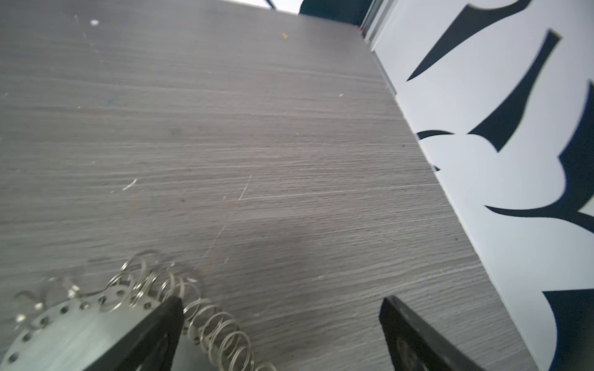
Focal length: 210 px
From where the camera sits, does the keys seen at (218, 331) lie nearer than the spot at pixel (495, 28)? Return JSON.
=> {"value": true}
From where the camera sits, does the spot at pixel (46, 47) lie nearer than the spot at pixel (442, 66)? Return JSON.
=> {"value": true}
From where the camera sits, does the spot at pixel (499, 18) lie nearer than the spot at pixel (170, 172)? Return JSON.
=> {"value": false}
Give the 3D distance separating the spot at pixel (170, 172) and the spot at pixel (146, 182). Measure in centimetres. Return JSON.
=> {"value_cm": 2.0}
